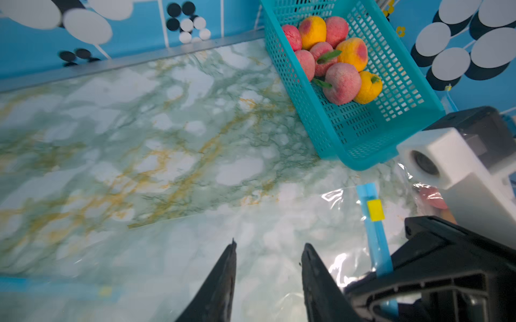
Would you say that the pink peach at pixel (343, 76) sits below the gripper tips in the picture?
No.
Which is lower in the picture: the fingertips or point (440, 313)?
Point (440, 313).
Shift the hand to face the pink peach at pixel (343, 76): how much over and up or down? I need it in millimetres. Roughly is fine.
Right by 147 millimetres and up by 51 millimetres.
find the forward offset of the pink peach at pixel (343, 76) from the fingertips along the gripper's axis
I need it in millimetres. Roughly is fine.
309 millimetres.
